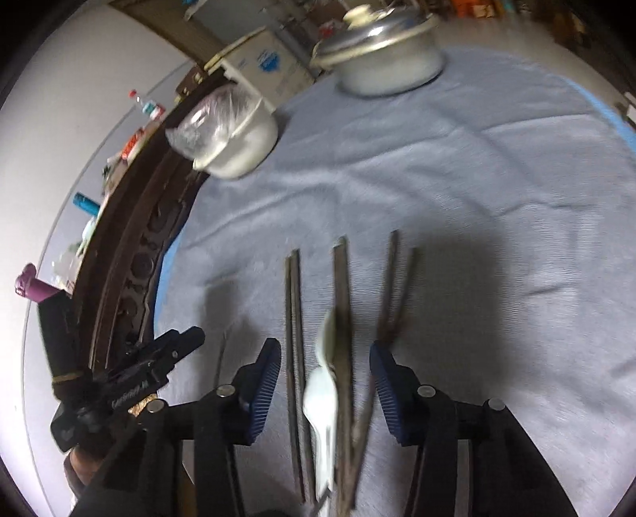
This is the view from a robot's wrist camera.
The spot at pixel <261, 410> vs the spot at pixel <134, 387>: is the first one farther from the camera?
No
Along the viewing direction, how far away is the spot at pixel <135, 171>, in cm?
39.1
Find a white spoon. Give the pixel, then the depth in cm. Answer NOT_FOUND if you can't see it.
<322, 398>, 17.2 cm
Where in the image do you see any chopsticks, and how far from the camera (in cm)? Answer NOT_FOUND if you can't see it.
<299, 342>, 21.3 cm
